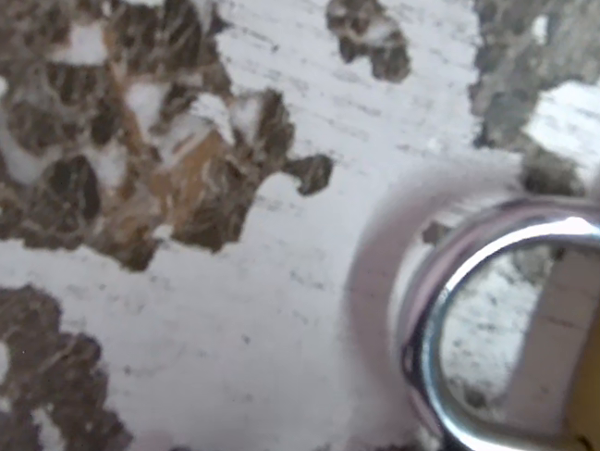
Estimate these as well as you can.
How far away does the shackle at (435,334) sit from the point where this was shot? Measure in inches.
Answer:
3.6in
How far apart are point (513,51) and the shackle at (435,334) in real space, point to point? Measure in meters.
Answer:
0.039m
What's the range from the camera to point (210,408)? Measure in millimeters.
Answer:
102mm
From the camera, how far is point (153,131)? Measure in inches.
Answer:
3.4in
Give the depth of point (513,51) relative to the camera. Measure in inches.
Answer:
3.3in
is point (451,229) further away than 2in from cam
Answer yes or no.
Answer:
yes
